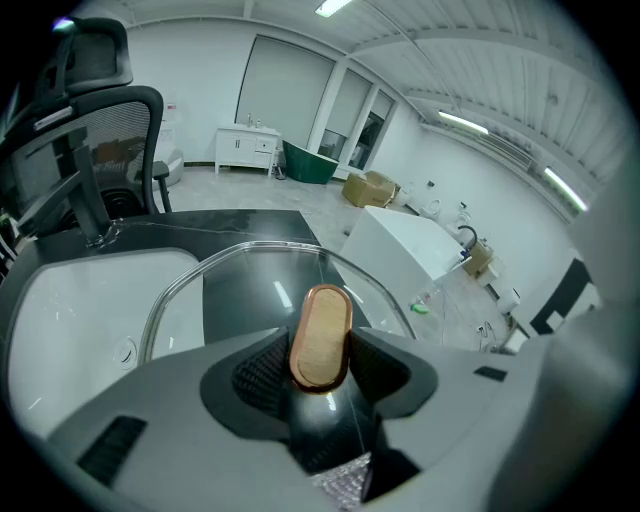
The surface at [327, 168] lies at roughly 2801 mm from the camera.
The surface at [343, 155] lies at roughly 3381 mm from the camera.
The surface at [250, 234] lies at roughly 231 mm from the camera.
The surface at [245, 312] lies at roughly 144 mm from the camera.
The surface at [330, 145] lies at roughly 3114 mm from the camera.
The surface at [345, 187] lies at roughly 2857 mm from the camera.
